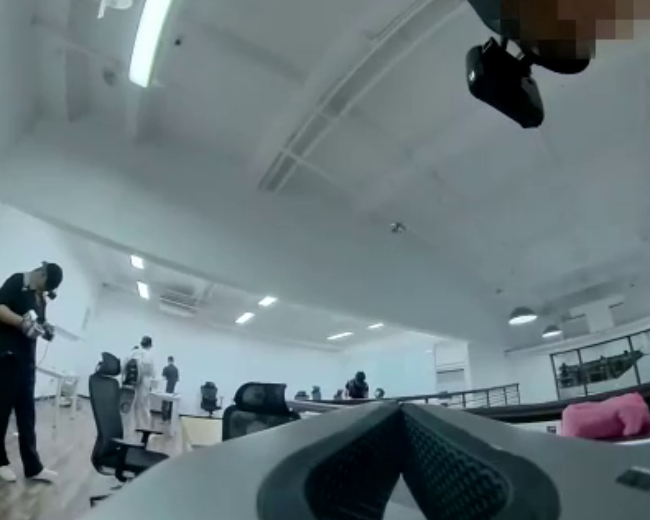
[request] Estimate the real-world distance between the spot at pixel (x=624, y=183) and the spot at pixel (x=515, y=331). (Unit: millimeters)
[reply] 4524 millimeters
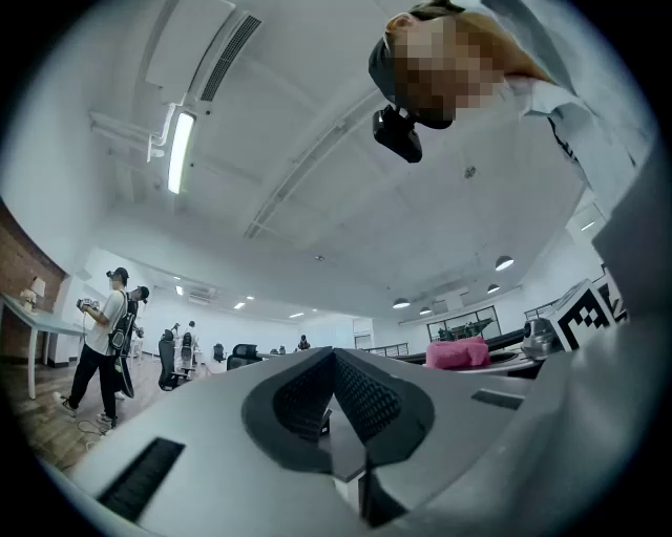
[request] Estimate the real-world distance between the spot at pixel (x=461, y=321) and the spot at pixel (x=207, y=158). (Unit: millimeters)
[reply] 8726 millimeters
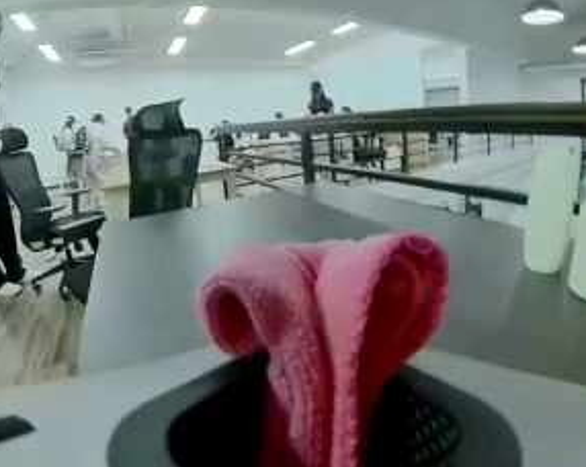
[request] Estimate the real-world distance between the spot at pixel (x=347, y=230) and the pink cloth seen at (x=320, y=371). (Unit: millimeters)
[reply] 613 millimeters
